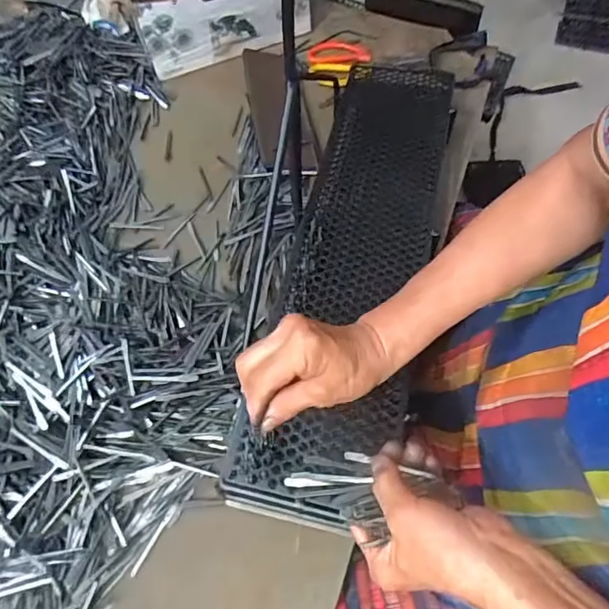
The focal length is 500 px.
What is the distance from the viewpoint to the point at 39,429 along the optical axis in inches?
19.20

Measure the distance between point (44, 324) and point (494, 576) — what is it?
50.4 cm

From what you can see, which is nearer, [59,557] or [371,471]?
[371,471]

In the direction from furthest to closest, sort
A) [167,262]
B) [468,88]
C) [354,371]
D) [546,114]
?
[546,114] > [468,88] > [167,262] > [354,371]

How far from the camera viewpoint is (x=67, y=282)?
1.956ft

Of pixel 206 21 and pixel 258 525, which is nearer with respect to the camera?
pixel 258 525

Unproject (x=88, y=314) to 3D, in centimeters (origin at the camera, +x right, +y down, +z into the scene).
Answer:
(-24.2, 1.2, 56.0)

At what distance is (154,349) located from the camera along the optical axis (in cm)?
52.8

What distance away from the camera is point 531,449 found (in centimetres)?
35.4

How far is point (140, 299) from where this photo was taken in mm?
566

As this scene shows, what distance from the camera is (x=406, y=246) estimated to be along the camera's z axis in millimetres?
542

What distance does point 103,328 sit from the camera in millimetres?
544

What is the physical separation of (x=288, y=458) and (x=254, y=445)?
3.1 centimetres

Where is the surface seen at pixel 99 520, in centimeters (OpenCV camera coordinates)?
(-18.6, 19.6, 45.3)

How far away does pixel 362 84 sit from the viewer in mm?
686

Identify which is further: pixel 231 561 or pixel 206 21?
pixel 206 21

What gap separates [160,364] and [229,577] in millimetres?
212

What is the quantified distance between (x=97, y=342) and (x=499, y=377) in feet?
1.333

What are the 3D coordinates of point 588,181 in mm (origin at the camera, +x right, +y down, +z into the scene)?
(201, -87, 353)

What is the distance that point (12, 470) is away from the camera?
469 millimetres

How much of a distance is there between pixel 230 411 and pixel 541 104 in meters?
1.432

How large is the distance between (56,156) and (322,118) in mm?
387

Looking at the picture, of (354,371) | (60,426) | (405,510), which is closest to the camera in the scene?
(405,510)
